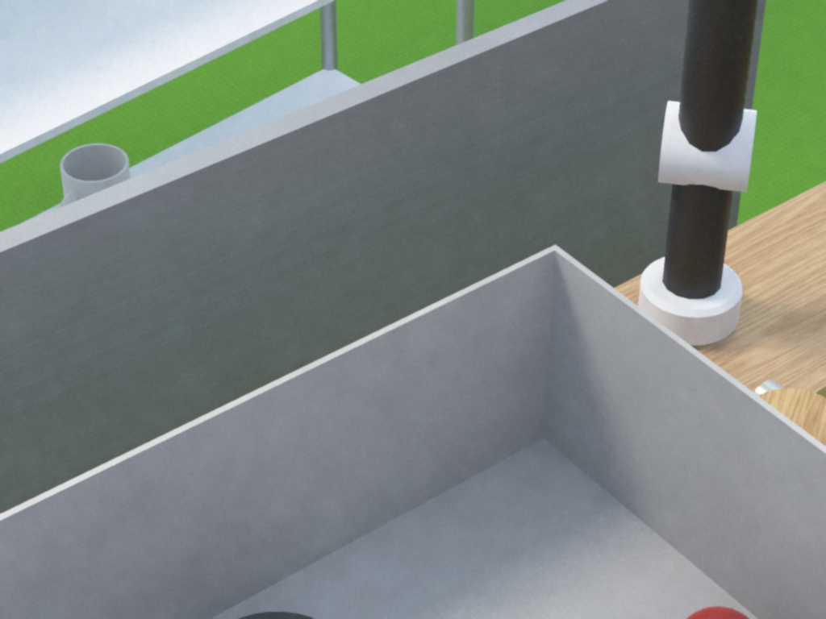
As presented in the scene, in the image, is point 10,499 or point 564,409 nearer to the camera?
point 564,409

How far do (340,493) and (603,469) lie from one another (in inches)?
7.39

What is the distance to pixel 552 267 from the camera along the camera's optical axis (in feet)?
4.387

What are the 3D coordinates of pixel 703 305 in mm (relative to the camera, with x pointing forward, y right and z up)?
(1502, 213, 3)

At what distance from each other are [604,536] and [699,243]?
0.242m

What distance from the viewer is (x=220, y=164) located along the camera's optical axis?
146.0cm

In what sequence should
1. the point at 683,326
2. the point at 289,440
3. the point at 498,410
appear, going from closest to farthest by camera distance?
the point at 289,440 → the point at 498,410 → the point at 683,326

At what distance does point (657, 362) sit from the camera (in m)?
1.284

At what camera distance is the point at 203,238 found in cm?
148.8

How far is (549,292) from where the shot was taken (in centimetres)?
135.0

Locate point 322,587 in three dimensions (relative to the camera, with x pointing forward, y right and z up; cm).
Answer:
(132.5, -5.9, -18.0)

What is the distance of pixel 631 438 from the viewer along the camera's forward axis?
1.343 meters

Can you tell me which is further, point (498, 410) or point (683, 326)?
point (683, 326)

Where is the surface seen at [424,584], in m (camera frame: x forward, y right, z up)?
(1.328, 0.008, -0.179)

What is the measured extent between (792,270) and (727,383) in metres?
0.381

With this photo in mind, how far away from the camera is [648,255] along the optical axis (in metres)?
1.852

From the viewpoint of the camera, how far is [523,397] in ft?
4.575

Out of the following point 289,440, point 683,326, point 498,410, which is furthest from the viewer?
point 683,326

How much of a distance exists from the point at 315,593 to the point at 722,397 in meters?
0.293

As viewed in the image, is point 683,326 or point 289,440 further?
point 683,326

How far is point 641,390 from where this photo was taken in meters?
1.311

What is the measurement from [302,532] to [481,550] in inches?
4.84

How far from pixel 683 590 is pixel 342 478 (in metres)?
0.233
